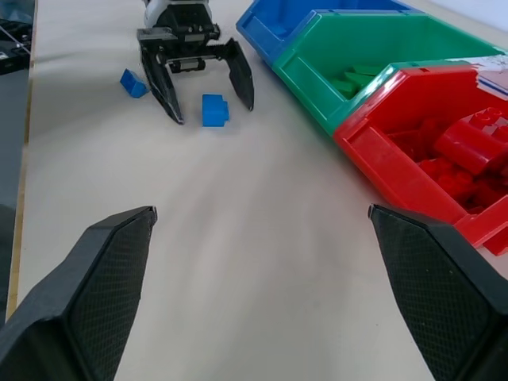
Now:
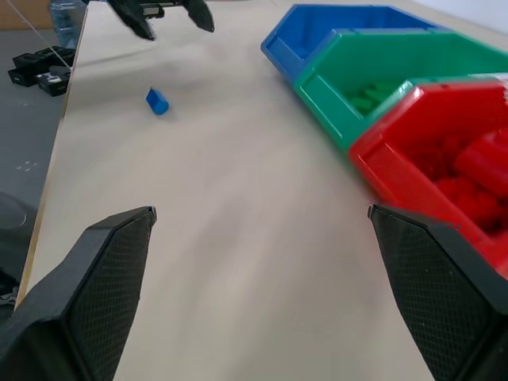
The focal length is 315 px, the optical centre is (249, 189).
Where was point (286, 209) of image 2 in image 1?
[275, 192]
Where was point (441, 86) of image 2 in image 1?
[421, 71]
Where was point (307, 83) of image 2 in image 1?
[288, 65]
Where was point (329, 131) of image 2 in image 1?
[313, 114]
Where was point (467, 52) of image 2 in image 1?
[439, 35]
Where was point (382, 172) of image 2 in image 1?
[368, 154]
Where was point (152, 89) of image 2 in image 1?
[126, 70]
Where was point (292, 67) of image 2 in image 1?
[272, 48]
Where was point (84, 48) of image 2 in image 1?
[44, 23]
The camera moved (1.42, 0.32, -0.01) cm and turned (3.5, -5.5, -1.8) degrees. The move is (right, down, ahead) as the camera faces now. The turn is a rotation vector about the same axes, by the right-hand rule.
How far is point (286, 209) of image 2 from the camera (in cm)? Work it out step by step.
In image 1: (275, 192)
Lens distortion: small
With the camera's turn undone = (275, 192) rotated by (-3.5, 5.5, 1.8) degrees = (305, 213)
Disparity in x = 305 - 286 = 19 px
Pixels from centre = 305 - 249 = 56 px
Depth = (focal length * move right - pixels from centre * move ahead) / disparity = (315 * 1.42 - 56 * (-0.01)) / 19 = (447.3 - (-0.56)) / 19 = 447.86 / 19 = 23.6 cm
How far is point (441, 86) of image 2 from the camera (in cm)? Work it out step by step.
In image 1: (421, 71)
Lens distortion: small
With the camera's turn undone = (421, 71) rotated by (-3.5, 5.5, 1.8) degrees = (462, 92)
Disparity in x = 462 - 441 = 21 px
Pixels from centre = 462 - 249 = 213 px
Depth = (focal length * move right - pixels from centre * move ahead) / disparity = (315 * 1.42 - 213 * (-0.01)) / 21 = (447.3 - (-2.13)) / 21 = 449.43 / 21 = 21.4 cm
